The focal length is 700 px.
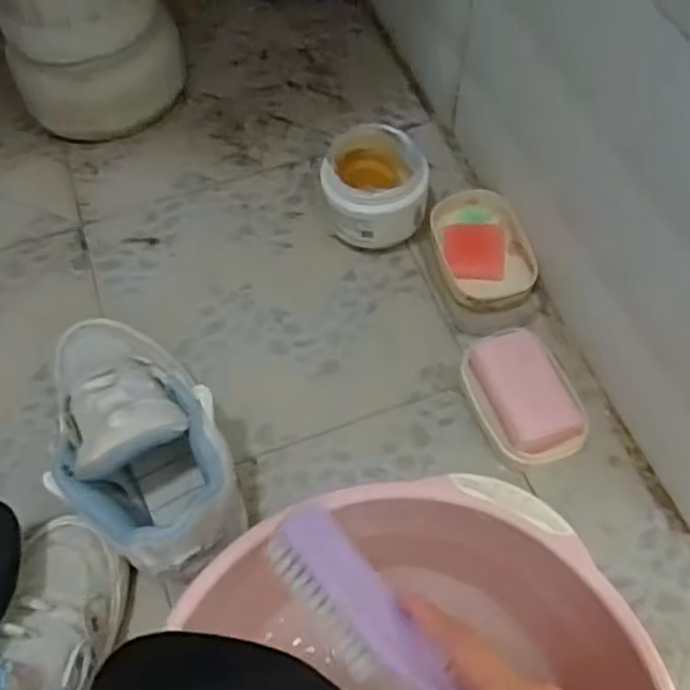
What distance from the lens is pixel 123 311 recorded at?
675mm

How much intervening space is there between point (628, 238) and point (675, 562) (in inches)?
10.17

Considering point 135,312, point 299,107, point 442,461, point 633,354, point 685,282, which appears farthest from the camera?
point 299,107

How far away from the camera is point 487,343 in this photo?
599 mm

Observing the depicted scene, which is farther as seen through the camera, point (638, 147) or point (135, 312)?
point (135, 312)

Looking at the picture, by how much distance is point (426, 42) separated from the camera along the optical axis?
75.4 cm

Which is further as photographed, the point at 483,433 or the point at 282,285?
the point at 282,285

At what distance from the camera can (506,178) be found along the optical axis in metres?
0.67

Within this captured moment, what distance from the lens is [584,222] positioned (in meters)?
0.56

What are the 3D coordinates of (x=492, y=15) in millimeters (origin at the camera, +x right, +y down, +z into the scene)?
(126, -281, 600)

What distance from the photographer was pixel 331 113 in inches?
31.14

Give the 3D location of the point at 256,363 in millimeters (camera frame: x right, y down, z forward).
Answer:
(-81, 17, 648)

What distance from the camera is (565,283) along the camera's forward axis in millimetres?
622

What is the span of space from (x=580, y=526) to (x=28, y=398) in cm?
49.2

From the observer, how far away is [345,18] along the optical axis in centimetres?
87.9

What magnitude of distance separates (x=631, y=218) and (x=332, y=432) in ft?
0.97

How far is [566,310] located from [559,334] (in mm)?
28

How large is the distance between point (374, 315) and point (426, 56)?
0.31 metres

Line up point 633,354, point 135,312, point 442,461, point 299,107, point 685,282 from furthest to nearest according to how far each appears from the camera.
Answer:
point 299,107 → point 135,312 → point 442,461 → point 633,354 → point 685,282

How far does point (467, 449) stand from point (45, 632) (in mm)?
350

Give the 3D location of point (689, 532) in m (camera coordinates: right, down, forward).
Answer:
(0.274, 0.149, 0.560)

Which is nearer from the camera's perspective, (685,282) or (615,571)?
(685,282)

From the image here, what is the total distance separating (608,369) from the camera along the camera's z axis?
1.953 feet
